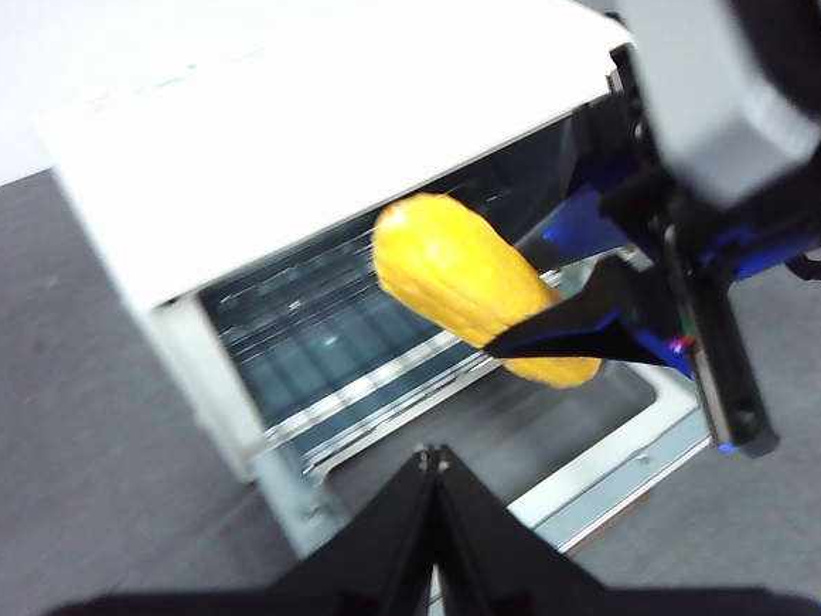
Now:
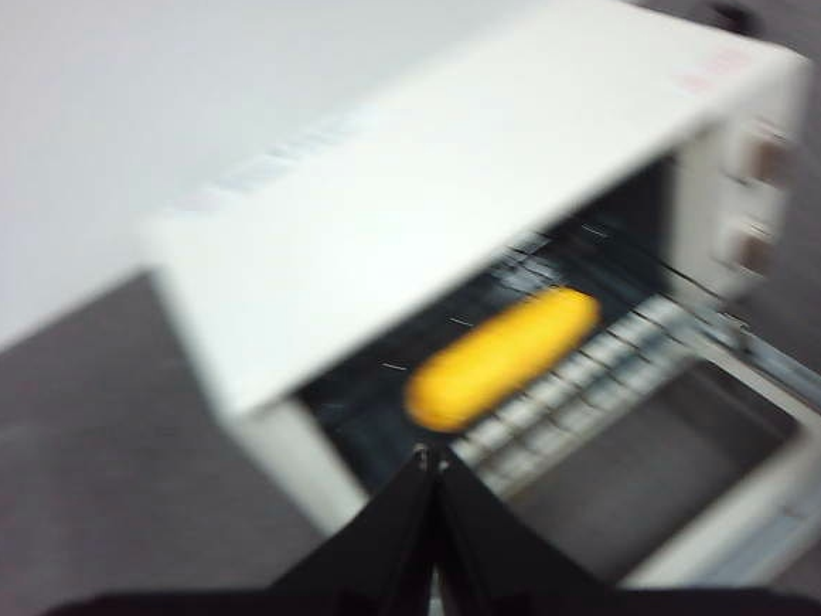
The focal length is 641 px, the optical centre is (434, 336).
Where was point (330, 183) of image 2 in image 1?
[252, 102]
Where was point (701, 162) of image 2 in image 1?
hidden
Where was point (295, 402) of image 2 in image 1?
[198, 305]
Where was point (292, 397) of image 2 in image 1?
[196, 298]
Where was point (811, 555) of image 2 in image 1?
[649, 498]
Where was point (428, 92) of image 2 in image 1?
[358, 33]
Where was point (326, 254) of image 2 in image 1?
[243, 167]
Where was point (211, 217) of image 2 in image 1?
[121, 117]
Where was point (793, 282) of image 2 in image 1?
hidden
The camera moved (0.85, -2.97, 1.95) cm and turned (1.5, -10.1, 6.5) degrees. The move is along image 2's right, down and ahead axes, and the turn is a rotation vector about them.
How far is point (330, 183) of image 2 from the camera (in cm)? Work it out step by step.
Same point in image 1: (252, 102)
Lens distortion: small
Corrected for the turn = (252, 102) rotated by (-1.5, 10.1, -6.5) degrees = (347, 144)
Shift in y = 144 - 183 = -39 px
Pixels from centre = 144 - 336 = -192 px
Depth = (focal length × move down - pixels from centre × move ahead) / shift = (641 × (-2.97) - (-192) × 1.95) / (-39) = (-1903.77 - (-374.4)) / (-39) = -1529.37 / (-39) = 39.2 cm
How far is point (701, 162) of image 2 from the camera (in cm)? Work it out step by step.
Same point in image 1: hidden, so can't triangulate
Estimated depth ≈ 37.0 cm
